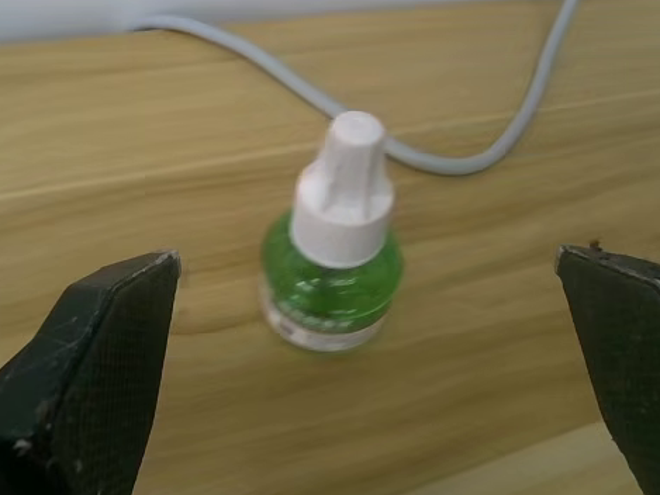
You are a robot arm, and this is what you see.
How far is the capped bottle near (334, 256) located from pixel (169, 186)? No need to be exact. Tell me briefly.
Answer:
roughly 4 inches
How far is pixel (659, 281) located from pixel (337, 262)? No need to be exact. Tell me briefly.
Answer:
roughly 3 inches
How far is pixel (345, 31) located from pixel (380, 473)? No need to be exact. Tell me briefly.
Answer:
roughly 9 inches
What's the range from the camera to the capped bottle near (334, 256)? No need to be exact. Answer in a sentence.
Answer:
It's roughly 6 inches from the lens.
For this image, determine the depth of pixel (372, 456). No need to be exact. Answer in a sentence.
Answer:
I'd say 7 inches.
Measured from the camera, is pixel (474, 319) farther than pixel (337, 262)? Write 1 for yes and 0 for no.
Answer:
1
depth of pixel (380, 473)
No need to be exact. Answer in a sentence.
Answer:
Its depth is about 6 inches.
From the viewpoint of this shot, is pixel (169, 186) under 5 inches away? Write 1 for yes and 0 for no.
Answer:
0
